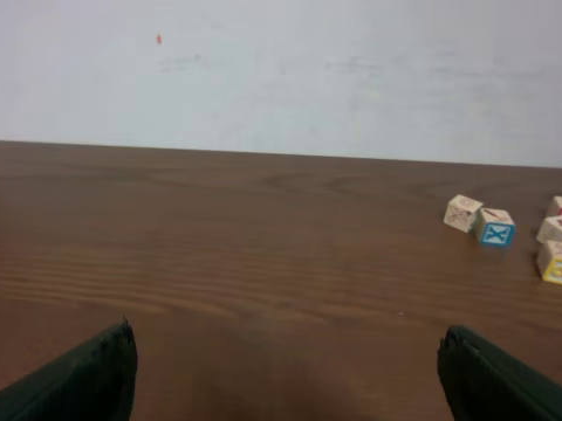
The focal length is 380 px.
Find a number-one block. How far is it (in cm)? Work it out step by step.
Position in the image: (494, 223)
Edges: (493, 244), (497, 209)
Span in pixels = √((497 − 493)² + (244 − 209)²) = 35 px
Actual span ≈ 3.9 cm
Depth = focal length × actual span / span in pixels = 380 × 3.9 / 35 = 42.3 cm
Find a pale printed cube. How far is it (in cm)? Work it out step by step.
Position in the image: (464, 206)
Edges: (456, 226), (467, 197)
Span in pixels = √((467 − 456)² + (226 − 197)²) = 31 px
Actual span ≈ 3.6 cm
Depth = focal length × actual span / span in pixels = 380 × 3.6 / 31 = 44.1 cm
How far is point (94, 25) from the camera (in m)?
0.536
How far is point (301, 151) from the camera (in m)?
0.625
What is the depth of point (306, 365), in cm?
27.8
